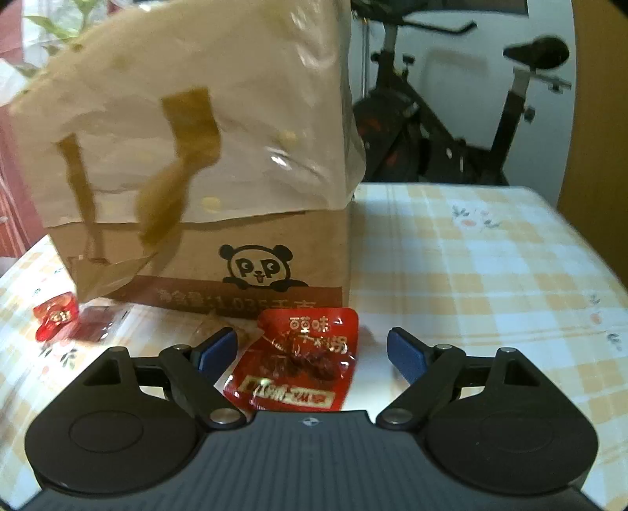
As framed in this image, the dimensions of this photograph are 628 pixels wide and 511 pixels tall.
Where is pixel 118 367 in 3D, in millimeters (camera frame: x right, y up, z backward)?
(-58, -32, -70)

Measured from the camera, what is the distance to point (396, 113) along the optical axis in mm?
1045

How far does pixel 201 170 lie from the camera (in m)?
0.140

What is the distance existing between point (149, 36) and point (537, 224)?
1.323 ft

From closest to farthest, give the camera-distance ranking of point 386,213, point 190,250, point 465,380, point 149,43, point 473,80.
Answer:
point 465,380, point 149,43, point 190,250, point 386,213, point 473,80

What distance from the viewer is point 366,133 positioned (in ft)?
4.094

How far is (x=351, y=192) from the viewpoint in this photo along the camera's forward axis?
6.11 inches

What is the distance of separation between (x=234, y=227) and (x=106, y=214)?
0.099 meters

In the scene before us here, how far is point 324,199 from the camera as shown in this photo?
143 mm

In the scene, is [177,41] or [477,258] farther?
[477,258]

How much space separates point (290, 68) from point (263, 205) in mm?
70

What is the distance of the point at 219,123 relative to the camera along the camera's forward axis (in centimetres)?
12.5

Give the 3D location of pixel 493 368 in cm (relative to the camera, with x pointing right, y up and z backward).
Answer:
(5.3, -3.1, -6.9)

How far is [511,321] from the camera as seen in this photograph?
6.84 inches

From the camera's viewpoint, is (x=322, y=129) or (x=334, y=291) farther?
(x=334, y=291)

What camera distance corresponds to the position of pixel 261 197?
0.146m

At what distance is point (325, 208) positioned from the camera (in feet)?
0.479

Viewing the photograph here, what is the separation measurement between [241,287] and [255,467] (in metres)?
0.153

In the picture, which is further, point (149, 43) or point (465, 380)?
point (149, 43)

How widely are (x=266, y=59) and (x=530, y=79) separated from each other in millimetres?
1000

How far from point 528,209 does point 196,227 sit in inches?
15.36

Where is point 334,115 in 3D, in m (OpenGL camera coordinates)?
(0.010, 0.065, -0.119)

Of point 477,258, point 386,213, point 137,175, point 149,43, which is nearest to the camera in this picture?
point 149,43
